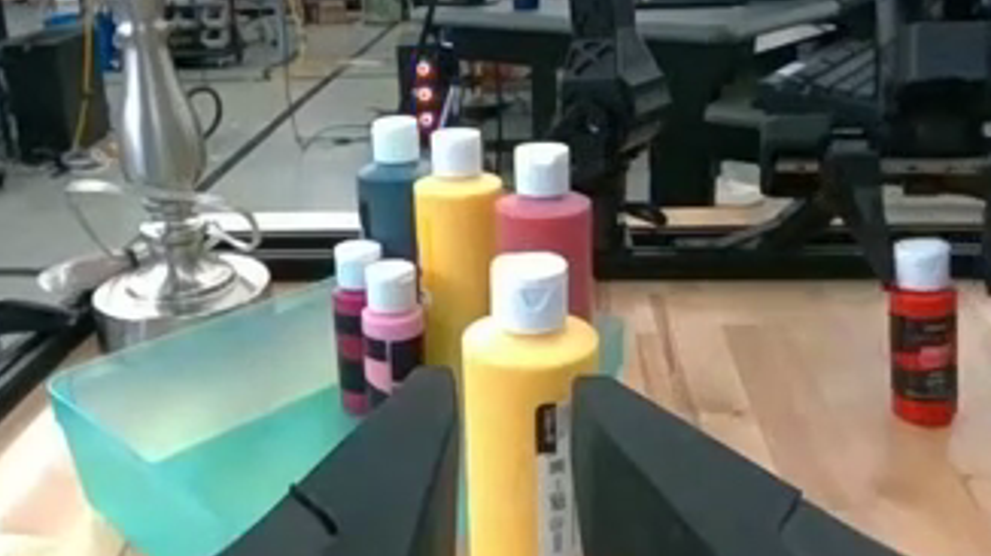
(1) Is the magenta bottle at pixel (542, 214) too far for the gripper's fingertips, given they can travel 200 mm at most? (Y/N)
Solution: Y
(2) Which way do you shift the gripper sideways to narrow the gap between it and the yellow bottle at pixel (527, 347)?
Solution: Right
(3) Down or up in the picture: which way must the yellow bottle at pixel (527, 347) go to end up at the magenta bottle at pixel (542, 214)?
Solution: Up
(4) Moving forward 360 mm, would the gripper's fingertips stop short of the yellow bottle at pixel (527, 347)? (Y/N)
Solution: N
